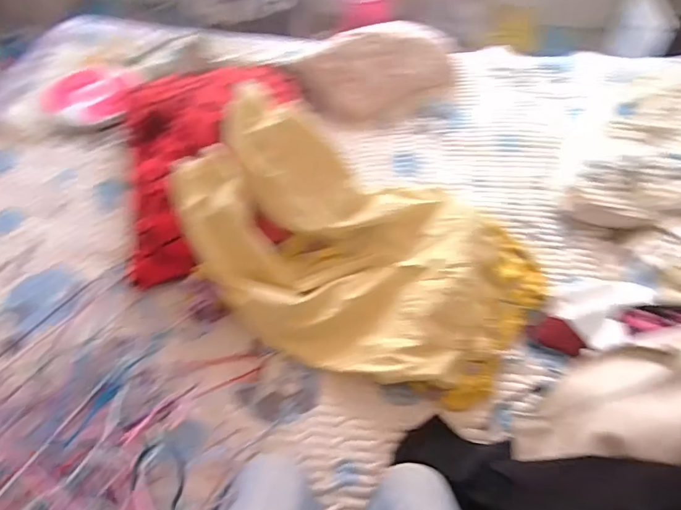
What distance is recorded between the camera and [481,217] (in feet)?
3.719

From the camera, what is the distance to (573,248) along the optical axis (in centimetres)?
106.5

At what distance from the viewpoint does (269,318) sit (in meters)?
0.903

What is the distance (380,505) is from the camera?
0.704m

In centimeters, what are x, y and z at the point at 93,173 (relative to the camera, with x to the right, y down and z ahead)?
(-60.4, -19.8, 118.4)

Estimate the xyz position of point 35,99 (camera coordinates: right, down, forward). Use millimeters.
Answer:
(-796, -405, 1265)

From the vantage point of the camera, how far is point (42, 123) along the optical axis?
4.013 feet

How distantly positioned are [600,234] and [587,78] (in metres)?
0.549

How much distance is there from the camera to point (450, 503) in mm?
689

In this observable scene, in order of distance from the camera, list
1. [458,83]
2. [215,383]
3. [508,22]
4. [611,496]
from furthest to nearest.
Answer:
[508,22]
[458,83]
[215,383]
[611,496]

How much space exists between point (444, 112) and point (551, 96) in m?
0.303

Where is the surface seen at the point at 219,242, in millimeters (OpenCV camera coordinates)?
(-227, -23, 913)

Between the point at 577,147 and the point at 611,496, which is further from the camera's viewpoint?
the point at 577,147

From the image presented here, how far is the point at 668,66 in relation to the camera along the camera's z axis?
126.5 cm

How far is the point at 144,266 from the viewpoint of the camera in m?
0.960

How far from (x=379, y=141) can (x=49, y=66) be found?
1005 millimetres

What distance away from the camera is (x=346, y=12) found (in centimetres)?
189.5

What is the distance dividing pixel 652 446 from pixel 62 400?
2.703 ft

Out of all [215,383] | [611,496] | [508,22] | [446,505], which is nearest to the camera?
[611,496]

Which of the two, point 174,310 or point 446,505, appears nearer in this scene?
point 446,505

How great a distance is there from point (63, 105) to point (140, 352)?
2.588ft

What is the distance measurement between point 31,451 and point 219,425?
27.9 cm

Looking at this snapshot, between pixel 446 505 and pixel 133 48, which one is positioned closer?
pixel 446 505
